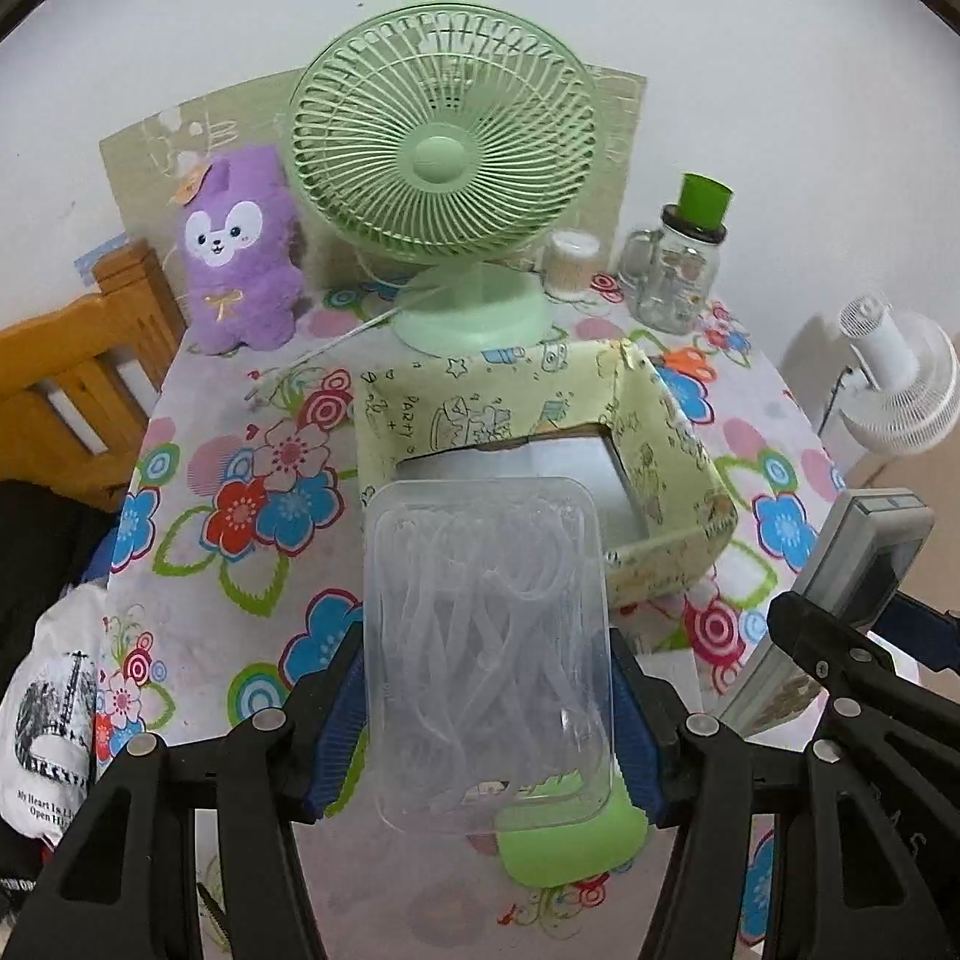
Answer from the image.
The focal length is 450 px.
1. Tell me the distance from the camera to the green fan. I need it in cm.
21.3
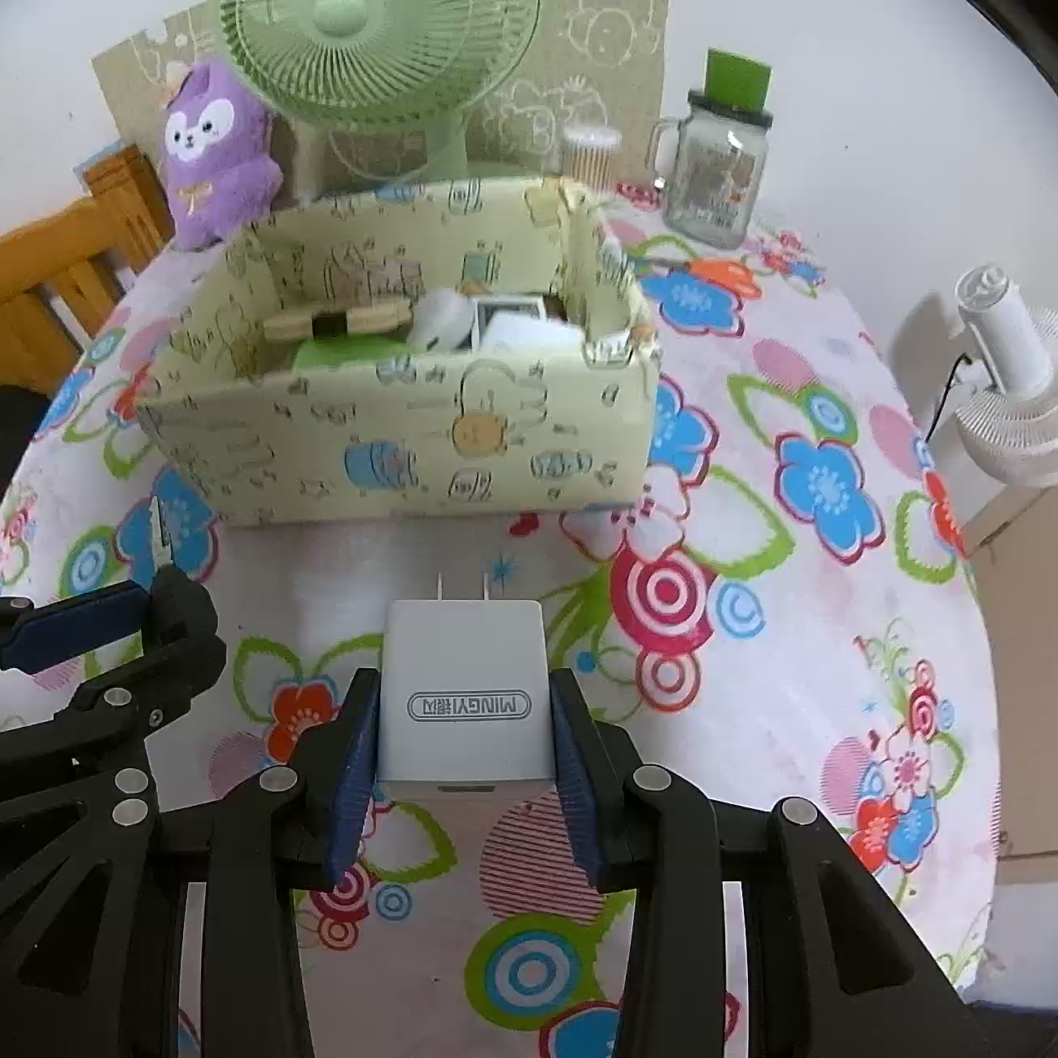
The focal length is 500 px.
2. Tell me the distance from the camera to the white plug charger. I need it in cm.
10.6
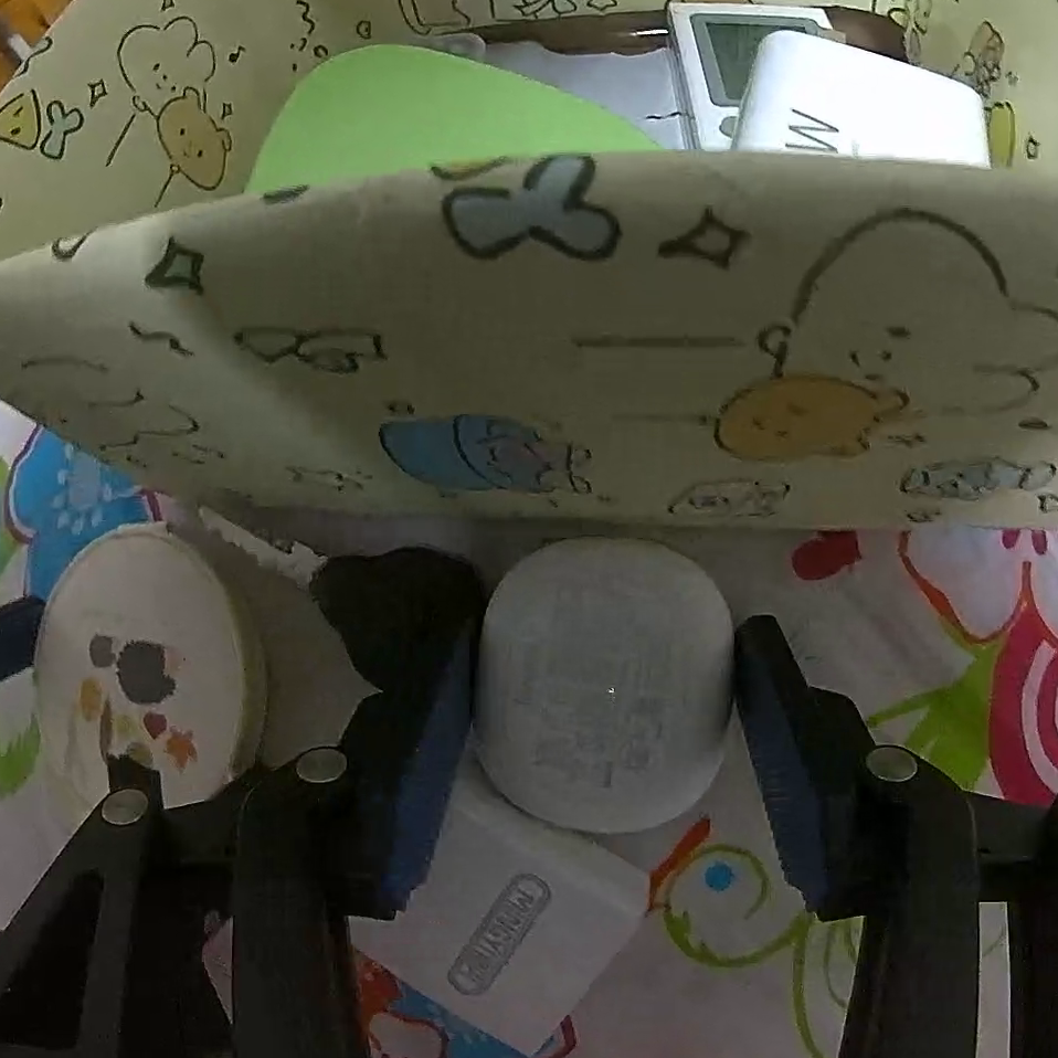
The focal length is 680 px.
3. Tell me the distance from the camera to the cartoon-print box. I need it in cm.
5.8
